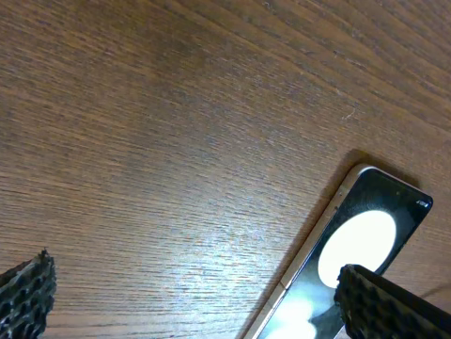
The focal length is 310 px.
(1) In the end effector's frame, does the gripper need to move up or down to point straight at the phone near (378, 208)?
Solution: Down.
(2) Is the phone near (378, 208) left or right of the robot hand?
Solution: Right.
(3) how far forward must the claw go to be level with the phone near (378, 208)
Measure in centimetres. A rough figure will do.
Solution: ~8 centimeters.
